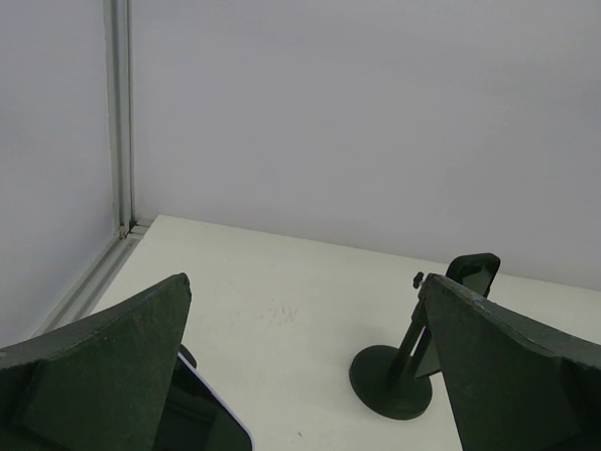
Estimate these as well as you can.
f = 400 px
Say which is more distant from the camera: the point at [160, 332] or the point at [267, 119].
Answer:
The point at [267, 119].
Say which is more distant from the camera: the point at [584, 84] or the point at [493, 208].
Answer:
The point at [493, 208].
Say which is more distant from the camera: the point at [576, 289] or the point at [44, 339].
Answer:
The point at [576, 289].
